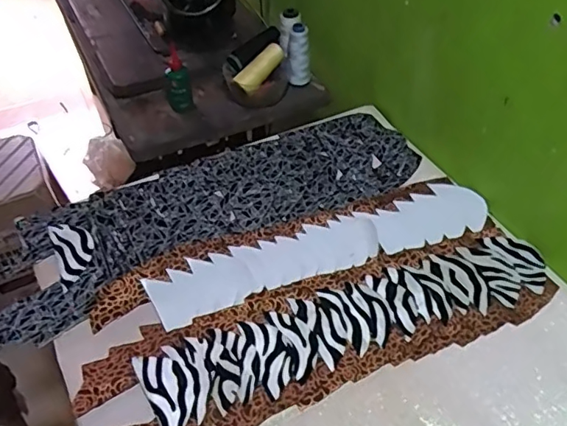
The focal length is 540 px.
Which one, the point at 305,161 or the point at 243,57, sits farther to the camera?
the point at 243,57

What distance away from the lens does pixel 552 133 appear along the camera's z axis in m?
0.66

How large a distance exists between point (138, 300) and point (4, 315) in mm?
174

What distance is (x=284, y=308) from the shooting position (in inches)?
26.46

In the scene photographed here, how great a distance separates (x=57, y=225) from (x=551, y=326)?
66.0 cm

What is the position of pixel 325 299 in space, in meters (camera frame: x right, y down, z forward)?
(0.053, 0.109, 0.677)

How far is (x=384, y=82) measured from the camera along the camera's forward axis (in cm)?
95.4

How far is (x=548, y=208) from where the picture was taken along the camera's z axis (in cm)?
71.3

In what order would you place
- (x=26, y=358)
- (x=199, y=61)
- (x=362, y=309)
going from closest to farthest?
(x=362, y=309)
(x=199, y=61)
(x=26, y=358)

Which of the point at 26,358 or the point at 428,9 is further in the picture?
the point at 26,358

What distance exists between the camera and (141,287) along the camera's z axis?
0.70 meters

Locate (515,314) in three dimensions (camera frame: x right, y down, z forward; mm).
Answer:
(286, 125, 664)

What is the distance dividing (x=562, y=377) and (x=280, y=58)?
0.71 metres

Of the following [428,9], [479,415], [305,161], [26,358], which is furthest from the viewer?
[26,358]

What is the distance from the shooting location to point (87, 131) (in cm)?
215.4

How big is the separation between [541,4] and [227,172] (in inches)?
18.98

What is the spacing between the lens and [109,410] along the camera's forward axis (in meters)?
0.59

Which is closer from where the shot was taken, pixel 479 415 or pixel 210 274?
pixel 479 415

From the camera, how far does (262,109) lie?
1008mm

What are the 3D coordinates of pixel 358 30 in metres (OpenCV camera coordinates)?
(0.139, -0.340, 1.002)

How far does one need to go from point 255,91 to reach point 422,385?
23.98 inches

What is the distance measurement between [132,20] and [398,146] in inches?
30.31

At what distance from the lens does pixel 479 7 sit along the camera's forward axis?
2.268ft
